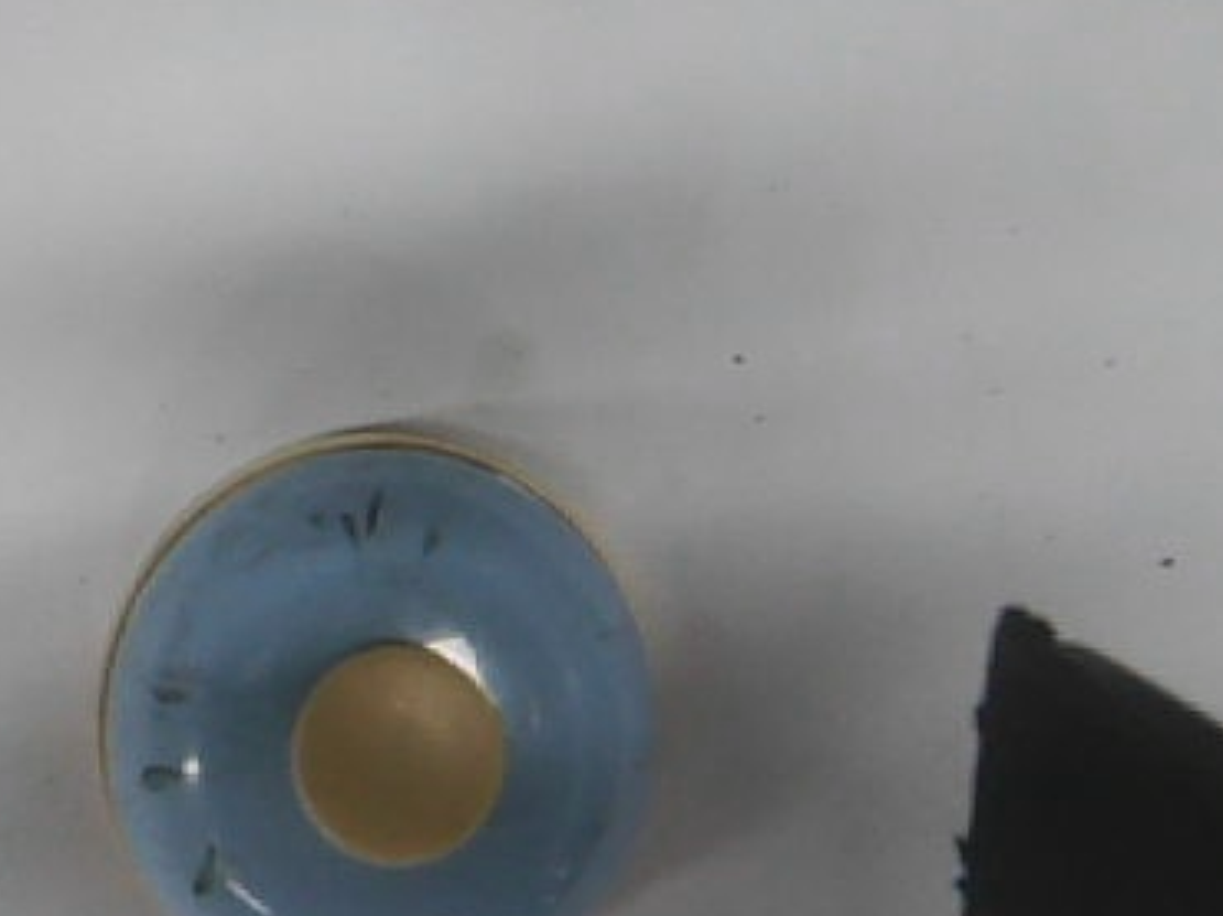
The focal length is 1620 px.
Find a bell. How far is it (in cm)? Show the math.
Position in the image: (378, 719)
Opposite edges: (124, 829), (633, 616)
Span in the image = sqrt((633 - 124)^2 + (829 - 616)^2) = 552 px
True span ≈ 5.6 cm
Distance from the camera = focal length * true span / span in the image = 1620 * 5.6 / 552 = 16.4 cm
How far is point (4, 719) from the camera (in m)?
0.192
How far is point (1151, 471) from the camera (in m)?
0.205
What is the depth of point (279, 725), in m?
0.157
